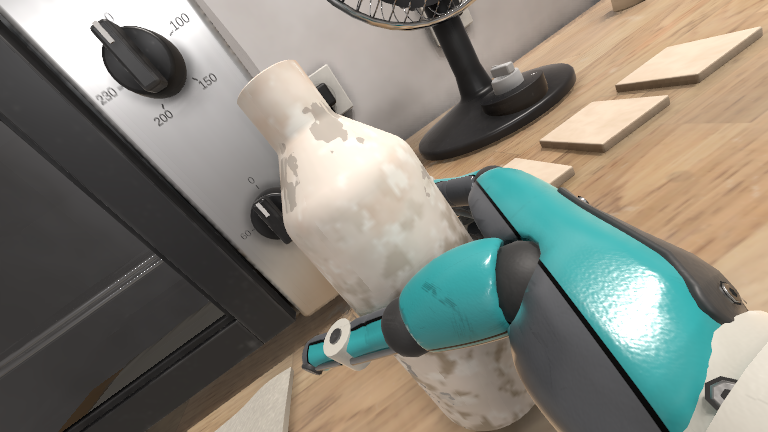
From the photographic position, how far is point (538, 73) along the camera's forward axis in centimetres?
31.3

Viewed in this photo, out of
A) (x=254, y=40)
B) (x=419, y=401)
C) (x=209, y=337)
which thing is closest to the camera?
(x=419, y=401)

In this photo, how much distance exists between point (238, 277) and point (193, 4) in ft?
0.509

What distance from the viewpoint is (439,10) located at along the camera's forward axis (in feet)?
1.114

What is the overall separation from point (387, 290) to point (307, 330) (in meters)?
0.185

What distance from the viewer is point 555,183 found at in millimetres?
201

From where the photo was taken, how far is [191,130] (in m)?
0.165

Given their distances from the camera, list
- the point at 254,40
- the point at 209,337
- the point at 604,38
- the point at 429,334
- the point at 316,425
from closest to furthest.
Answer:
the point at 429,334, the point at 316,425, the point at 209,337, the point at 604,38, the point at 254,40

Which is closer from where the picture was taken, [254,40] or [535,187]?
[535,187]

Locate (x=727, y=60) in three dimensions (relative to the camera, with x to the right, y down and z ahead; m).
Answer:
(0.243, -0.110, 0.207)

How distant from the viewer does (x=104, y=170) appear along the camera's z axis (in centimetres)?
15.9

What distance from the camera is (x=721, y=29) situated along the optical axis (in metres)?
0.249

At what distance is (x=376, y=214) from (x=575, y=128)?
238 millimetres

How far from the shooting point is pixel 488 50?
1.936 ft

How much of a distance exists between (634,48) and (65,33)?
18.51 inches

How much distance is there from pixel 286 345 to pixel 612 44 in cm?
50.0

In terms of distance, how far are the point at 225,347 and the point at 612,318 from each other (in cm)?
23.1

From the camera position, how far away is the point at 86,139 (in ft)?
0.503

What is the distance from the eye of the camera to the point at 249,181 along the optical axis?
0.180m

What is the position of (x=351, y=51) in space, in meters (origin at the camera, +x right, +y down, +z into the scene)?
(-0.059, -0.298, 0.530)

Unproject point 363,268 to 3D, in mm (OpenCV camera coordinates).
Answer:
(-5, 14, 77)

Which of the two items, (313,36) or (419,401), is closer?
(419,401)

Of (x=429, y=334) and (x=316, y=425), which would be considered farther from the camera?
(x=316, y=425)
